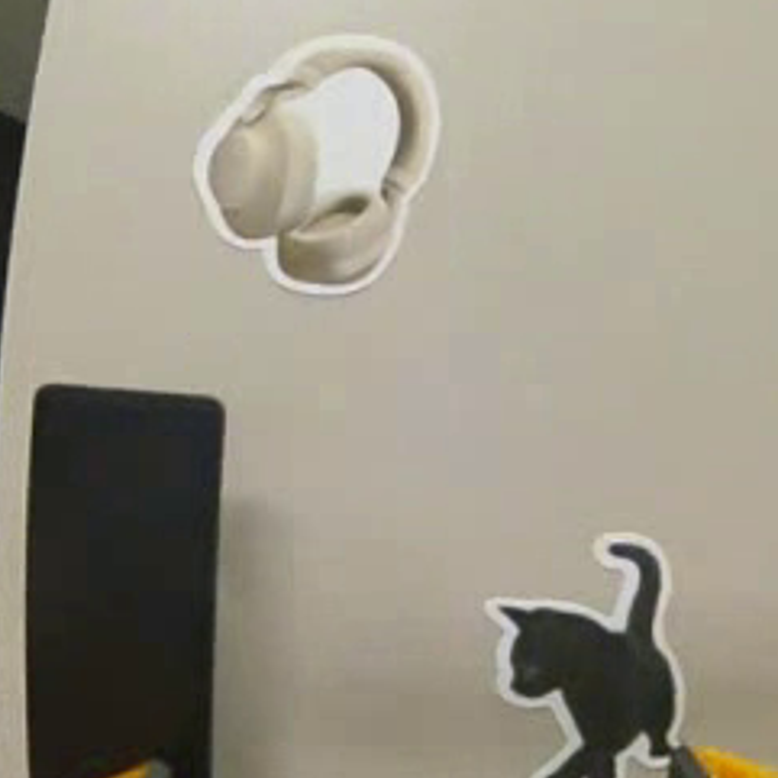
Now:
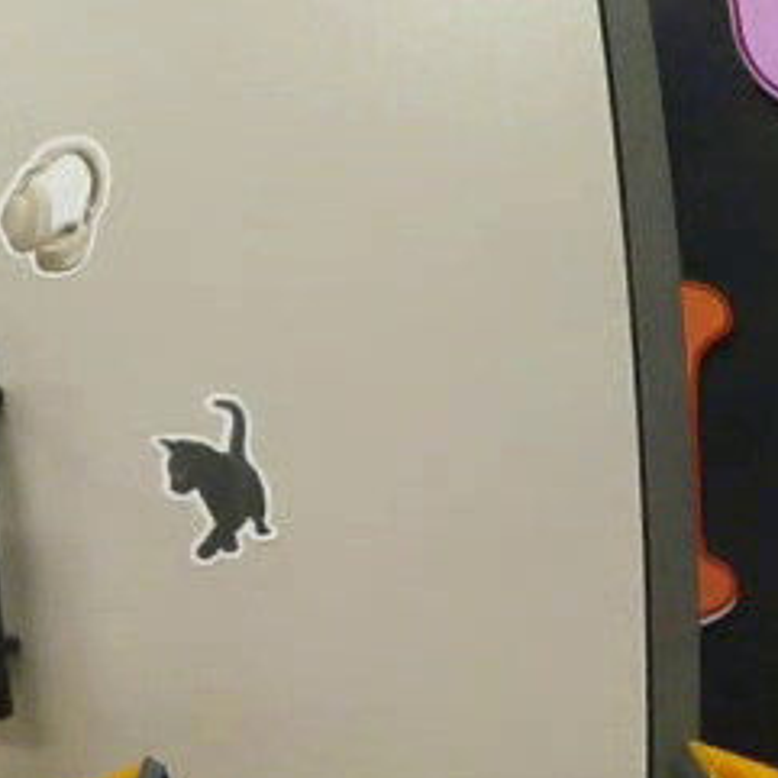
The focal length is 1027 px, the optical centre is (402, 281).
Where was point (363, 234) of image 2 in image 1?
out of view
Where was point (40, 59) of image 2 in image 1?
out of view
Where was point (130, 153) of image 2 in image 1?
[495, 97]
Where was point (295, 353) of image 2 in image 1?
[752, 435]
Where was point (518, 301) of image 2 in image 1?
out of view
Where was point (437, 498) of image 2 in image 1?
out of view
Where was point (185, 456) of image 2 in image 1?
[554, 587]
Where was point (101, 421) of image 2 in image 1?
[417, 521]
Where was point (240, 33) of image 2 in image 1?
out of view
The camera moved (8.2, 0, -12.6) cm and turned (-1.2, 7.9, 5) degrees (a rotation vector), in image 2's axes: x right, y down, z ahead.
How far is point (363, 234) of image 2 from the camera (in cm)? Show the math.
Same point in image 1: out of view, so can't triangulate
Estimated depth ≈ 34.0 cm
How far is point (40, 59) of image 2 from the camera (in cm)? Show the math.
Same point in image 1: out of view, so can't triangulate
Estimated depth ≈ 36.3 cm
